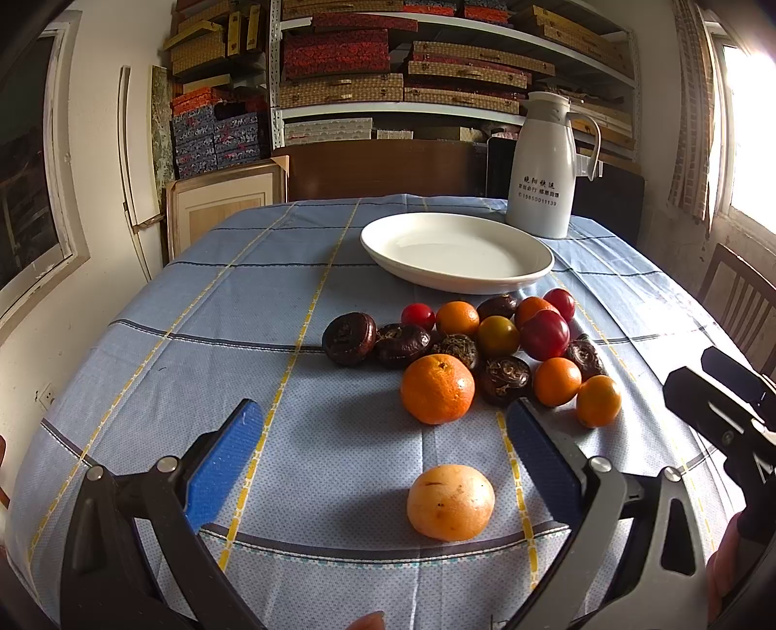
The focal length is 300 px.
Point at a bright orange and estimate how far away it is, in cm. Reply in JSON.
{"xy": [437, 385], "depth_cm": 16.7}
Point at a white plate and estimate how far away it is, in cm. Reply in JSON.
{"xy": [445, 252], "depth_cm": 40.4}
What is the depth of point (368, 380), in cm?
21.8
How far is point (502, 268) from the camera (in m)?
0.365
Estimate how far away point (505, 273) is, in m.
0.352
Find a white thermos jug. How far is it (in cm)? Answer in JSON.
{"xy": [548, 165], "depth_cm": 43.7}
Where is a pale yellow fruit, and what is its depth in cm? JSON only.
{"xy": [451, 499], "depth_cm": 11.1}
